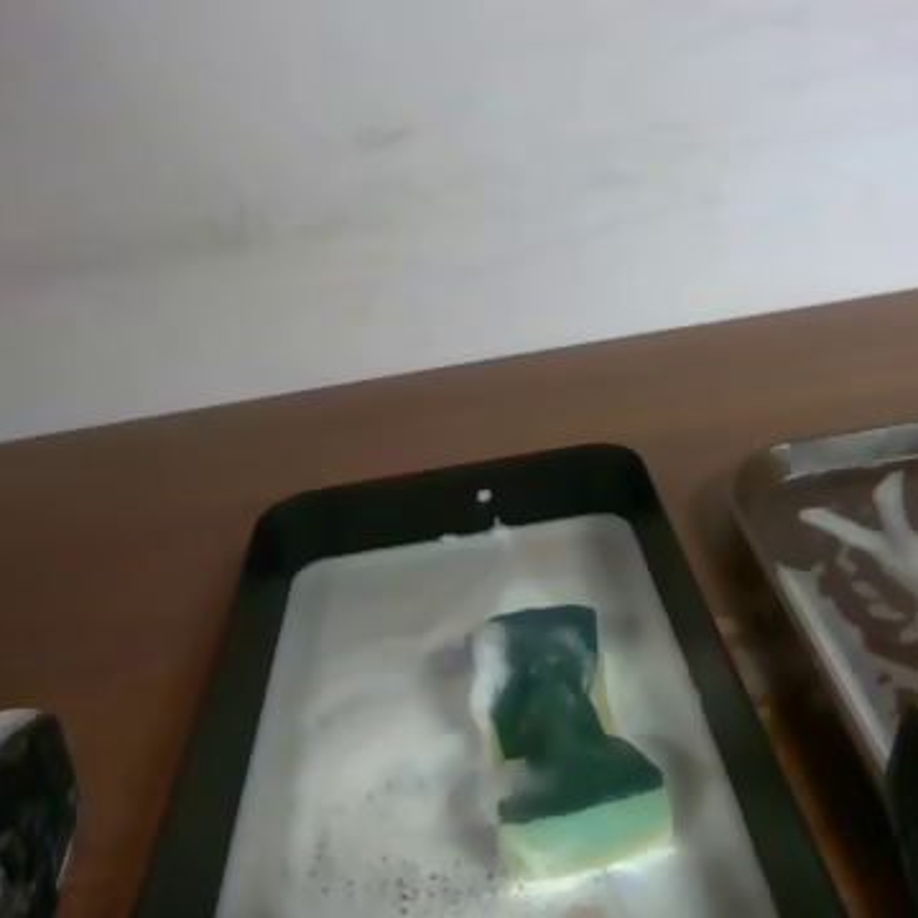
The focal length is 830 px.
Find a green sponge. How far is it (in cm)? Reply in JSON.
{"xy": [582, 812], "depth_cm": 24.6}
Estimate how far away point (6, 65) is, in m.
0.51
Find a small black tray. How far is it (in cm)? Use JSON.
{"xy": [582, 480], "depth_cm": 41.2}
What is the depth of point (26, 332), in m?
0.60
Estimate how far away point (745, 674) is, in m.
0.32
